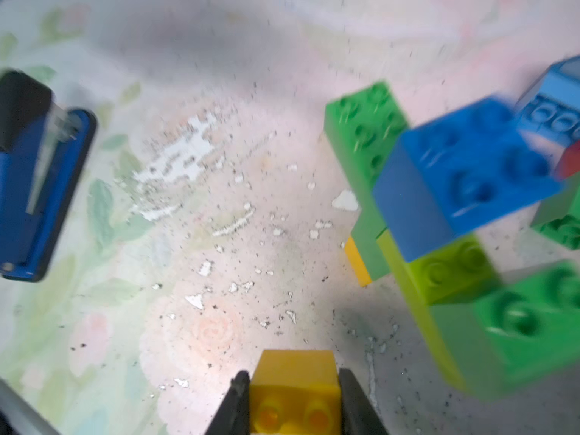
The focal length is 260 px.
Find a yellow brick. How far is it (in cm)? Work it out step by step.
Position in the image: (293, 385)
Edges: (249, 393), (340, 393)
Apparent size = 340 − 249 = 91 px
Real size ≈ 2.9 cm
Depth = focal length × real size / apparent size = 260 × 2.9 / 91 = 8.3 cm
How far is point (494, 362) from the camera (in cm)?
7.0
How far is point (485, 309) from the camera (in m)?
0.071
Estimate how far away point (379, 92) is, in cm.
12.0
